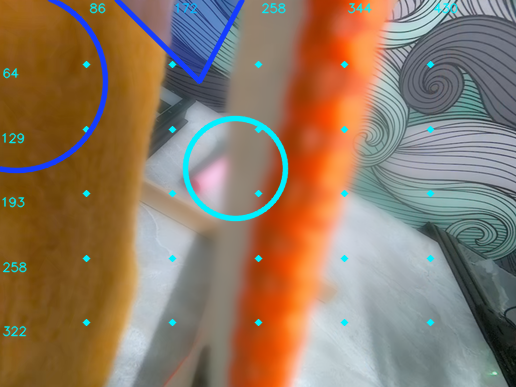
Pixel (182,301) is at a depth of twenty-eight centimetres.
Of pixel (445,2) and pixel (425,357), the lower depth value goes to pixel (425,357).
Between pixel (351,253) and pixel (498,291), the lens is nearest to pixel (351,253).
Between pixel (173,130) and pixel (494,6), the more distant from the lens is pixel (494,6).
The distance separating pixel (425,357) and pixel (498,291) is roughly thirty-three centimetres.
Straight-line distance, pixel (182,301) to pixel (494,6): sixty-five centimetres.
